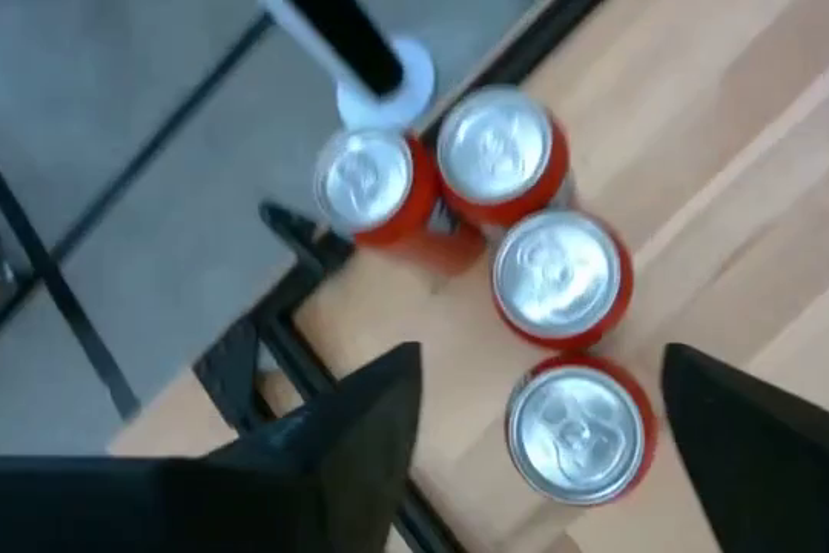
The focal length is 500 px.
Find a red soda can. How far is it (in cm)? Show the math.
Position in the image: (582, 424)
Edge pixels: (581, 355), (581, 504)
Span in the image = 504 - 355 = 149 px
Actual span ≈ 5.9 cm
Distance = focal length · actual span / span in the image = 500 · 5.9 / 149 = 19.8 cm
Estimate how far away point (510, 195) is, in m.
0.229
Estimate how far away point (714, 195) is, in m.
0.320
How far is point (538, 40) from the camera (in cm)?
34.9
